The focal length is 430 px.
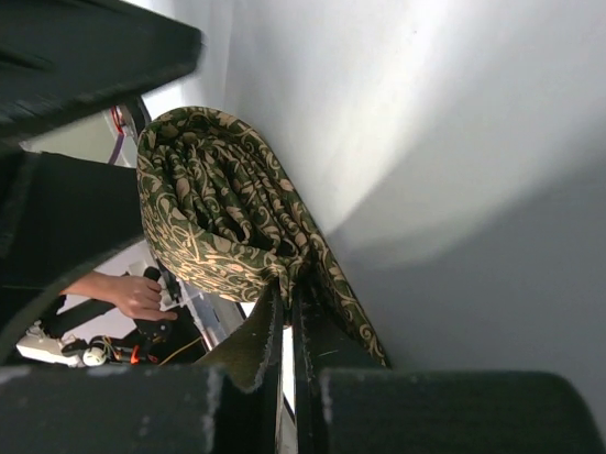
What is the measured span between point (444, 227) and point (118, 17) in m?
0.099

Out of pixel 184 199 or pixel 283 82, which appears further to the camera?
pixel 184 199

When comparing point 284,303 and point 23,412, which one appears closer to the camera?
point 23,412

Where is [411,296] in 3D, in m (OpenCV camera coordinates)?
(0.022, 0.014, 0.089)

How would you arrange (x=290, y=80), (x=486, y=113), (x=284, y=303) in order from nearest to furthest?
(x=486, y=113) < (x=290, y=80) < (x=284, y=303)

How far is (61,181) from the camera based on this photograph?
19.1cm

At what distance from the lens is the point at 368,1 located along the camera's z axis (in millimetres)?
67

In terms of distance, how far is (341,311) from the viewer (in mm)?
116

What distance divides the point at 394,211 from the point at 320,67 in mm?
32

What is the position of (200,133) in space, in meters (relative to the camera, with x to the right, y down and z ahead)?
(-0.034, -0.031, 0.142)

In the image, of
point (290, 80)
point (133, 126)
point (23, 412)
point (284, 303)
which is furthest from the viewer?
point (133, 126)

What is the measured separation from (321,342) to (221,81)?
0.098 metres

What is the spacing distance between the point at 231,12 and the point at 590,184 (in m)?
0.101

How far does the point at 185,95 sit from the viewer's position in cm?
20.2

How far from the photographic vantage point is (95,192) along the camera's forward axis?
0.192 meters

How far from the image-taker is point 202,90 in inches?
6.83

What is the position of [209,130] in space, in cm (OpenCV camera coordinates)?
(-3.1, -3.1, 14.1)

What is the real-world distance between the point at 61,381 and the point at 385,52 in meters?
0.062

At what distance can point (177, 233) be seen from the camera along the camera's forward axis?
0.424 feet

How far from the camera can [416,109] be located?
6.7cm

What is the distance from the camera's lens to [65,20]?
4.24 inches

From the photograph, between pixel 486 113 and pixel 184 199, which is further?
pixel 184 199

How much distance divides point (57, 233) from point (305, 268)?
0.396 feet
